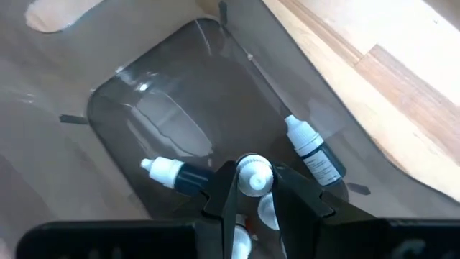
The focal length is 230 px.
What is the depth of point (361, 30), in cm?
16.4
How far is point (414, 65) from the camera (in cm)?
16.1
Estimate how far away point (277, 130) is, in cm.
16.2
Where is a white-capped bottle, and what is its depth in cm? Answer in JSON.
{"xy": [326, 168], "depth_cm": 13.6}
